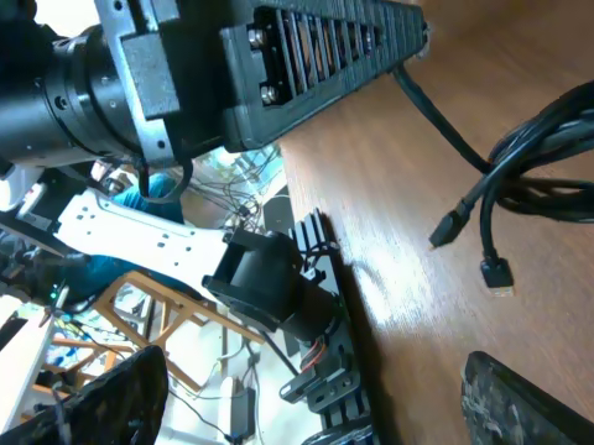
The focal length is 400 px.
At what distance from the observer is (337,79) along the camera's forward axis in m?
0.158

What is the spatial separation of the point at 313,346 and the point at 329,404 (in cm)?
6.6

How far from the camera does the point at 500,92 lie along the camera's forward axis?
0.493 meters

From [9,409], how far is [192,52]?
1.432 m

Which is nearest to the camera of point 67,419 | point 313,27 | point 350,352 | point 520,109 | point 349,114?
point 67,419

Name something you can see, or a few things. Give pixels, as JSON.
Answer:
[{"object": "loose plugs", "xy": [498, 275]}]

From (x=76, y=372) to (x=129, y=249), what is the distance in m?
2.621

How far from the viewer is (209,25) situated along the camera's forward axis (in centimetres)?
15.0

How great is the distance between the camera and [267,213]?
2.511 metres

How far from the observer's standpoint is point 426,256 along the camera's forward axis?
1.434 feet

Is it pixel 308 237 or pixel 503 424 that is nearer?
pixel 503 424

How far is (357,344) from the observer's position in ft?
1.372

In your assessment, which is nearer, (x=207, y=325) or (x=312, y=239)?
(x=312, y=239)

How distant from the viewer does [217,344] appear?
2.210m

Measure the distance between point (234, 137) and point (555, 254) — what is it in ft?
1.019

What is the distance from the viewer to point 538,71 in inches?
18.33

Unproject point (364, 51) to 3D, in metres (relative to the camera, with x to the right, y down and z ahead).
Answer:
(0.026, -0.066, 0.154)

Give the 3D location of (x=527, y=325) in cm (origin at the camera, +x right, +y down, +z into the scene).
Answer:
(19.3, 8.6, 32.4)
